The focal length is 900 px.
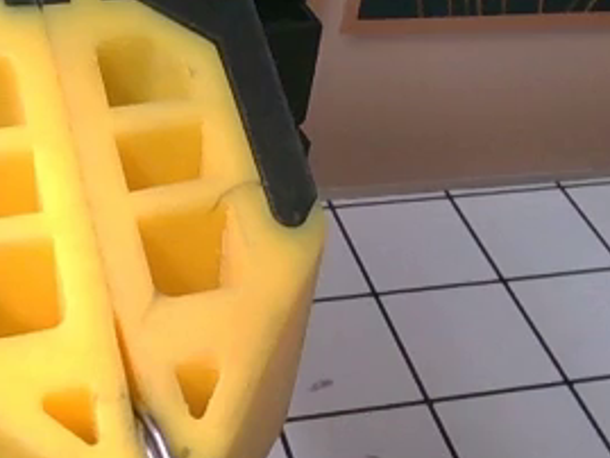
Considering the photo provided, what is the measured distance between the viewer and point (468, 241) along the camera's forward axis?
711 millimetres

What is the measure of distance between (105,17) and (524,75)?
73.5cm

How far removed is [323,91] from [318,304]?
0.20 m

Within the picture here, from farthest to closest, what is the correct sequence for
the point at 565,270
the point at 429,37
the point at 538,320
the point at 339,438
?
1. the point at 429,37
2. the point at 565,270
3. the point at 538,320
4. the point at 339,438

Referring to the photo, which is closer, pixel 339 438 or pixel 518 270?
pixel 339 438

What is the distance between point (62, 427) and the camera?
0.08m

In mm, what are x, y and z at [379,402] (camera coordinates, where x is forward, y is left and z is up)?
(571, -47, -110)

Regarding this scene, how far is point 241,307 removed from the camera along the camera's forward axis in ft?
0.30

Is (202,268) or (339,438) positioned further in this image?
(339,438)

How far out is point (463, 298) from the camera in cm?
66.1

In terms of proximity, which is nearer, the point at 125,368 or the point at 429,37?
the point at 125,368

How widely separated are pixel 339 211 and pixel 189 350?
0.63 m

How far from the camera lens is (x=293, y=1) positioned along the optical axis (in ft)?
0.51

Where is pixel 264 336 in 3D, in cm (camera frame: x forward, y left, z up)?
(9.1, 0.4, -1.1)

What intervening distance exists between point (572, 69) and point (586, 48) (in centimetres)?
1.9

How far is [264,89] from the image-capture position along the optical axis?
0.352 ft

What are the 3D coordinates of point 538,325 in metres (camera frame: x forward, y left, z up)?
(0.649, -0.162, -0.069)

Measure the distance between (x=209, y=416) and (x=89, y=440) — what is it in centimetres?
1.2

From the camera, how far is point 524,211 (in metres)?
0.75

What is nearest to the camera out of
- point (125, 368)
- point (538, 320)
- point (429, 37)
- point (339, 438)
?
point (125, 368)

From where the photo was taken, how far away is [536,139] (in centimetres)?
84.8

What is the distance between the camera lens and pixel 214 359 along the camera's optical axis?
88mm
